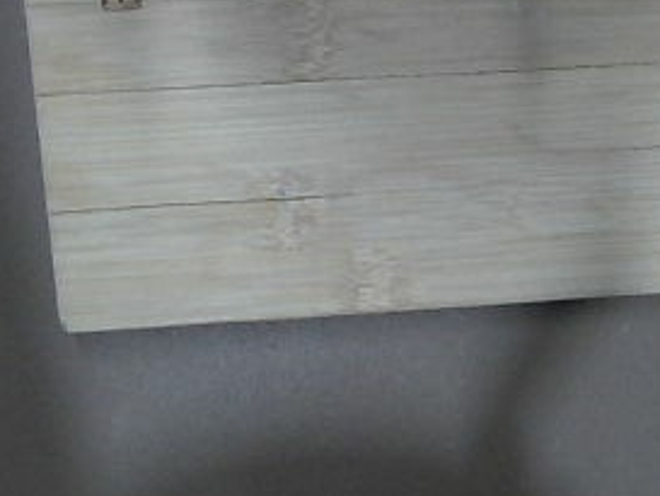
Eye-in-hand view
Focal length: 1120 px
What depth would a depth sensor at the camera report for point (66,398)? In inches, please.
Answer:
12.6 inches
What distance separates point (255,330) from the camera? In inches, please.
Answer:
12.5 inches
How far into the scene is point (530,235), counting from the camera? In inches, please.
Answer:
11.8 inches
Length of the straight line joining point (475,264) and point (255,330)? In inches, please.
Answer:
2.6 inches
